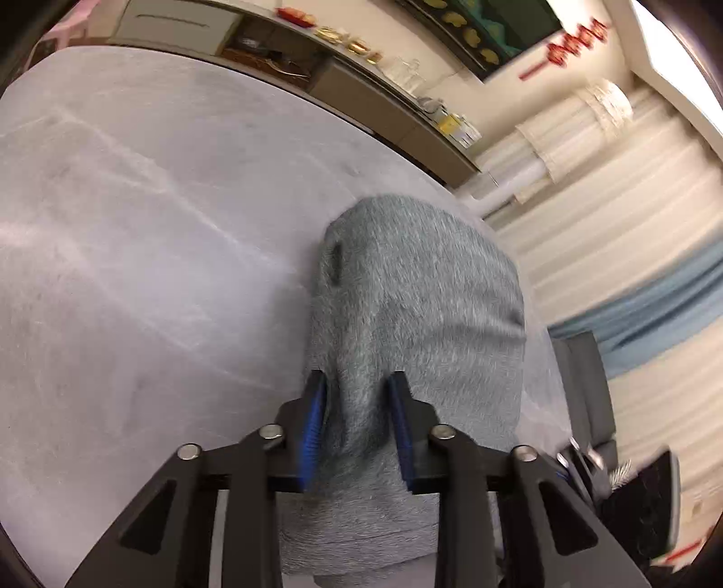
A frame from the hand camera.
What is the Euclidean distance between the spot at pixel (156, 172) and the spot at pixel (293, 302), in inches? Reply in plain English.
Straight-line distance, the spot at pixel (156, 172) to the spot at pixel (293, 302): 5.8 in.

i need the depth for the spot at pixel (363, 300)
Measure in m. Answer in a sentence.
In this image, the depth of the spot at pixel (363, 300) is roughly 0.135 m.

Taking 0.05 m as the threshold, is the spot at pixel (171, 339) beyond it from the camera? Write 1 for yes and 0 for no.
1

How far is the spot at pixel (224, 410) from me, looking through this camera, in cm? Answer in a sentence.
The camera sees the spot at pixel (224, 410) at a depth of 12.8 cm.

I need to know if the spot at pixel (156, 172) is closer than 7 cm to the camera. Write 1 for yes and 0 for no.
0

